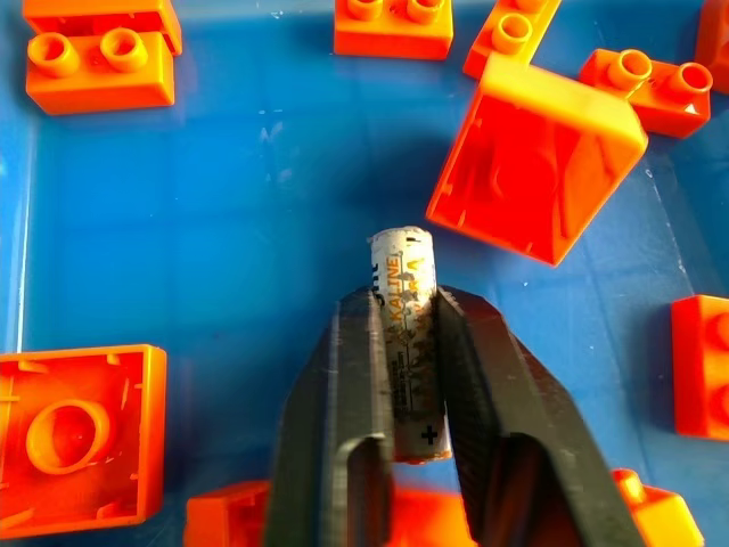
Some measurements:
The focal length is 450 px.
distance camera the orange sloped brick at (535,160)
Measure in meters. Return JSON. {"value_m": 0.100}
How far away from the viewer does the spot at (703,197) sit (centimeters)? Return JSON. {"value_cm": 12.7}
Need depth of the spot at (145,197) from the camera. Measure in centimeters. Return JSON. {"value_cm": 11.7}
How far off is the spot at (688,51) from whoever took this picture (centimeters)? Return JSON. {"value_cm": 14.0}
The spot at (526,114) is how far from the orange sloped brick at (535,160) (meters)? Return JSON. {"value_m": 0.011}
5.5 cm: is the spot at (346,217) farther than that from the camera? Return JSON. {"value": true}
